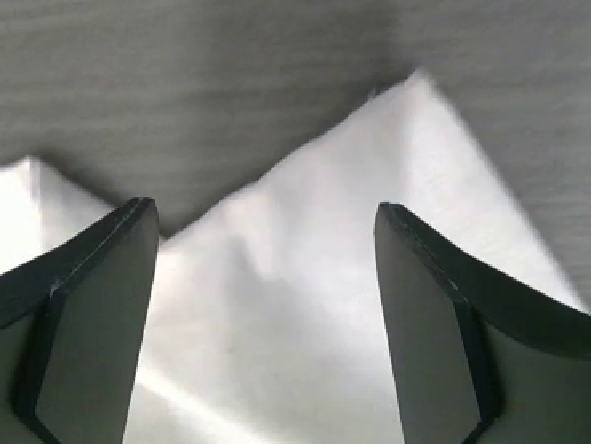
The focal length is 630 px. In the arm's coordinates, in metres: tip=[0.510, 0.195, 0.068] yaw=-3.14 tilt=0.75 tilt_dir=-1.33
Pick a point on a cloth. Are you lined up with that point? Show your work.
Cloth: pixel (265, 414)
Going straight down, the gripper lands at: (297, 178)
Error right in the picture: about -0.011 m
Error up in the picture: about -0.083 m
Picture right, in the arm's axes = (cos(yaw), sin(yaw)) = (cos(-3.14), sin(-3.14)) = (-1.000, -0.002)
Picture up, in the arm's axes = (-sin(yaw), cos(yaw)) = (0.002, -1.000)
Move = error right * picture right + error up * picture up = -0.011 * (-1.000, -0.002) + (-0.083) * (0.002, -1.000) = (0.011, 0.083) m
New position = tip + move = (0.510, 0.195) + (0.011, 0.083) = (0.521, 0.278) m
Length of the move = sqrt(0.011^2 + 0.083^2) = 0.084 m
Lined up (within 0.02 m)? 0.084 >= 0.02, so no
